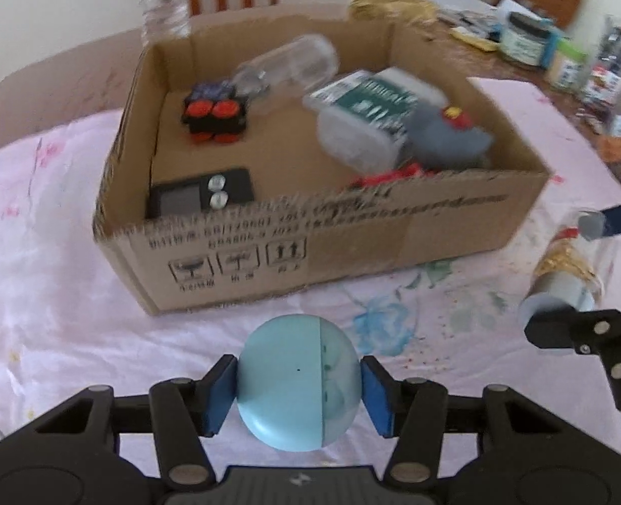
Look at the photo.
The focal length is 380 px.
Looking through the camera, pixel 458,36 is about 19.8 inches away.
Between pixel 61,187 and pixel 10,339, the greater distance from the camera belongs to pixel 61,187.
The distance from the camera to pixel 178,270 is 6.9 inches.
